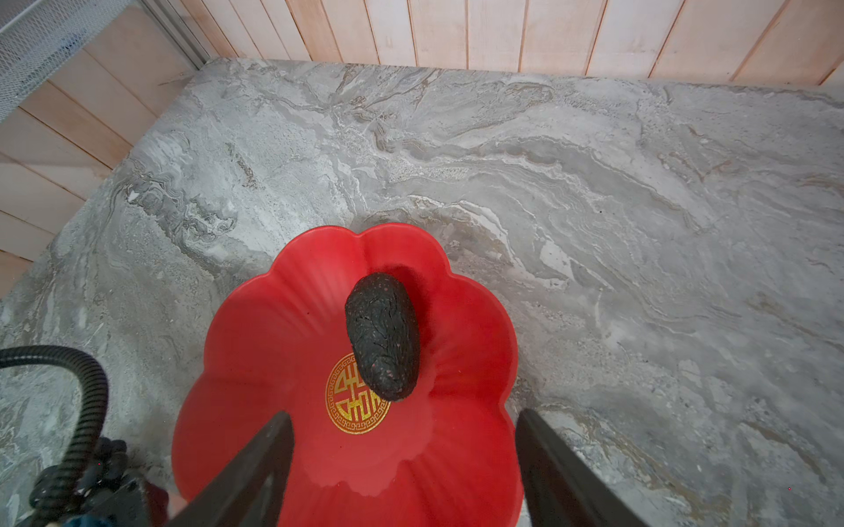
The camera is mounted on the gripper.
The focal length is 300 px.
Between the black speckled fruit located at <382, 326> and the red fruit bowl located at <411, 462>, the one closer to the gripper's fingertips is the black speckled fruit.
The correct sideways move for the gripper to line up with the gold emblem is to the left.
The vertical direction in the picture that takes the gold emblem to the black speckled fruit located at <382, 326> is up.
